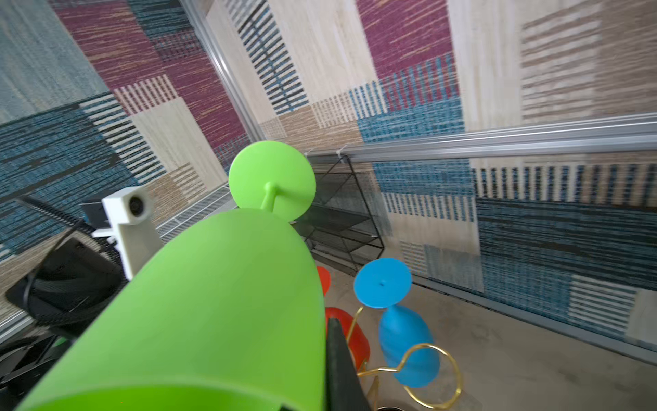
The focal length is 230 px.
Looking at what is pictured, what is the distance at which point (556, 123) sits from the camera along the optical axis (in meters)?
0.302

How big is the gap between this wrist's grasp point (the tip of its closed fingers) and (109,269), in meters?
0.308

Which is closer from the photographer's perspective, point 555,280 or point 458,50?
point 458,50

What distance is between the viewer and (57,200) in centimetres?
52.4

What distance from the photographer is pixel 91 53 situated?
543 mm

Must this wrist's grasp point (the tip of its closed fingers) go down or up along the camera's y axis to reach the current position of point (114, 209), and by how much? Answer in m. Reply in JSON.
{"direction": "up", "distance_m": 0.044}

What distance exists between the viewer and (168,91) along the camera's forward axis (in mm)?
651

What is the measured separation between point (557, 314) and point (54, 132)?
44.59 inches

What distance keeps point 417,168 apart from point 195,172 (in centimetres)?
63.7

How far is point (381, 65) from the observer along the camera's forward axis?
1.366 feet

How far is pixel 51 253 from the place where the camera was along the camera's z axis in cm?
23.7

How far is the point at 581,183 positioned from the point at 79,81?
0.992 metres

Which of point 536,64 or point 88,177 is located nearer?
point 536,64

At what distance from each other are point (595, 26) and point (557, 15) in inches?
1.45

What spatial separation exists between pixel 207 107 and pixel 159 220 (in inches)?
13.67

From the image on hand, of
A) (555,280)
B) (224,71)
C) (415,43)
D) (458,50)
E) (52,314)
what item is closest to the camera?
(52,314)

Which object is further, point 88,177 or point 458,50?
point 88,177

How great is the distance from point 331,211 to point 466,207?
37.4cm

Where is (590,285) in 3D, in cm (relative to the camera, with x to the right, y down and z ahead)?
(46.2, 13.4, 40.2)

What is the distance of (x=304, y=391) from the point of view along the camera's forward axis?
0.056 meters

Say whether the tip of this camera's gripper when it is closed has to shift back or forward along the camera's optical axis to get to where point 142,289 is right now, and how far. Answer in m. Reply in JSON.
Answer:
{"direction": "back", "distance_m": 0.032}

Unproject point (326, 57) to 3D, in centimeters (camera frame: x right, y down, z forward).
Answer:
(0.4, -27.9, 47.5)

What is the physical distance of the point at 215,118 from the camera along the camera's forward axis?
741 mm

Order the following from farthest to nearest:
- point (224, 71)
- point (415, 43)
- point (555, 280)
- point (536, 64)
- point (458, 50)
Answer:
point (224, 71) → point (555, 280) → point (415, 43) → point (458, 50) → point (536, 64)

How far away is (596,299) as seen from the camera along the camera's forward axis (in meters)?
0.406

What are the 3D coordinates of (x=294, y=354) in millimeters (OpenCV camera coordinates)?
(-8, 37, 60)

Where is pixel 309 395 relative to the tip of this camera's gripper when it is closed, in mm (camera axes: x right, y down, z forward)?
(-3, -7, -38)
